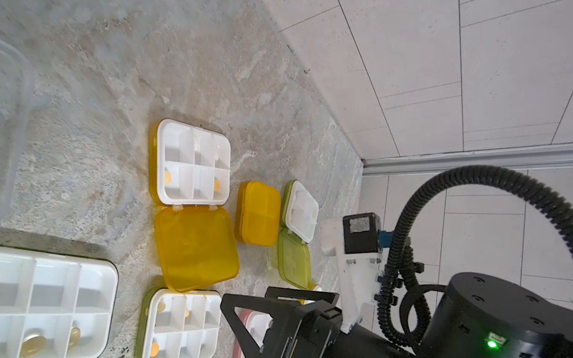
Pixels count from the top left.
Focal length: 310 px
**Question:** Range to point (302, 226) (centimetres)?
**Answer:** 47

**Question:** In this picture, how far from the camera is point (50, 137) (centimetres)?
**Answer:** 18

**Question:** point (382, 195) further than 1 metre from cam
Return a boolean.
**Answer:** False

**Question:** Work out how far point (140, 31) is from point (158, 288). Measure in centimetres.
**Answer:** 20

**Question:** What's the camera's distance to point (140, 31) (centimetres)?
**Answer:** 25

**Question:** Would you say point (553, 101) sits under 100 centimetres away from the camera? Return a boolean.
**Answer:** True

